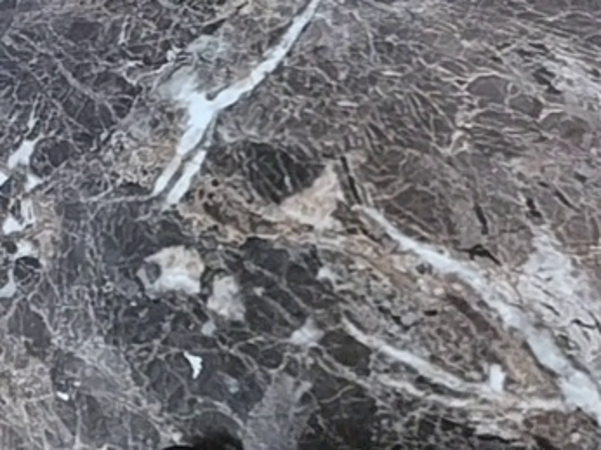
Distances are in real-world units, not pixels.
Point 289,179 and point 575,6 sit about 8.5 centimetres from each other.
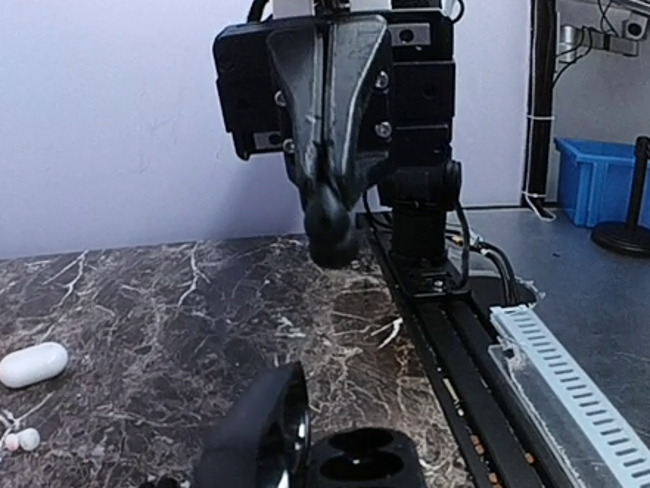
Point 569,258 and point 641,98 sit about 55.9 centimetres from each other.
